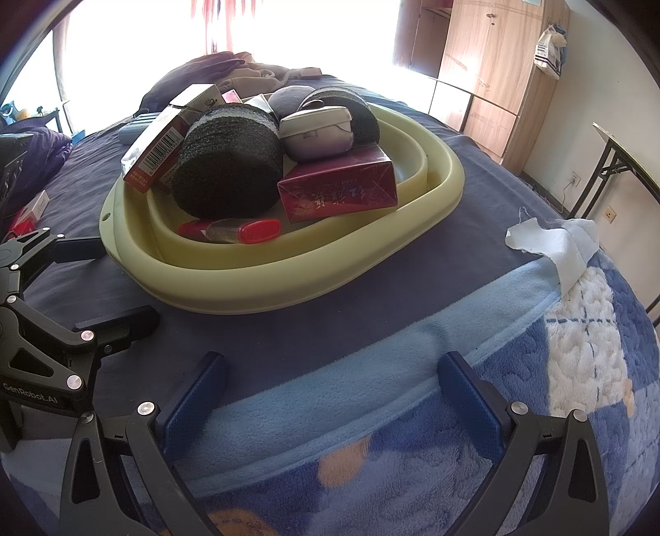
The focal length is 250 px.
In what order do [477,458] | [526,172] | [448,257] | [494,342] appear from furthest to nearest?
[526,172]
[448,257]
[494,342]
[477,458]

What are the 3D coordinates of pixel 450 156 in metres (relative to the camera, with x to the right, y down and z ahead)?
(0.082, -0.088, 0.153)

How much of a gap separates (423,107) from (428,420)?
2.006 m

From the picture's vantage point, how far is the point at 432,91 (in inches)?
52.33

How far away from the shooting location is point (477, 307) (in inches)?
4.76

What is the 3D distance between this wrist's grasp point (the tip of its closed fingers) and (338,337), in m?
0.017

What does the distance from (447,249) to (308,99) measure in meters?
0.143

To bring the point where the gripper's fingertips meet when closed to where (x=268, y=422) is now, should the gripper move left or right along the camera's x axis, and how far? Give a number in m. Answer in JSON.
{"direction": "left", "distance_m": 0.028}

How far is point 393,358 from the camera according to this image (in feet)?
0.349

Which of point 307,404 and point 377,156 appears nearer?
point 307,404

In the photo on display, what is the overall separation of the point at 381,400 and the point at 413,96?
6.837 feet

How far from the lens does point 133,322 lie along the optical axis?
97mm

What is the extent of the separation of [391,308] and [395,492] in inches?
3.41

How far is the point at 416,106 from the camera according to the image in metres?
1.525

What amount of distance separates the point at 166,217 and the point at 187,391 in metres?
0.110

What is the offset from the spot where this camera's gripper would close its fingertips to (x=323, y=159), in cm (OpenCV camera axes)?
(-0.8, -10.4, 0.2)

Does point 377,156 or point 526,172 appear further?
point 526,172

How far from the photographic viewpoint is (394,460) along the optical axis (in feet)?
0.255

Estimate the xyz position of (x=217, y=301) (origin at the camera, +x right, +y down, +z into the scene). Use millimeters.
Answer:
(-47, 9, 92)

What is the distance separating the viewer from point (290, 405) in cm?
9.1

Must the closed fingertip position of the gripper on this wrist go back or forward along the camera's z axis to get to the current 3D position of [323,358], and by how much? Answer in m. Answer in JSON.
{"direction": "back", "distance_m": 0.020}

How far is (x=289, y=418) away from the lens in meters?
0.088

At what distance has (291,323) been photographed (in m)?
0.119

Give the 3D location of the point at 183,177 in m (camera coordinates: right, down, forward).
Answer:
(-0.079, -0.053, 0.107)

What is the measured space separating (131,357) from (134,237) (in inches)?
2.57

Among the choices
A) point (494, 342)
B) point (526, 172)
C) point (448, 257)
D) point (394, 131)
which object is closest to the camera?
point (494, 342)

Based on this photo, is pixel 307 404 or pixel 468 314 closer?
pixel 307 404
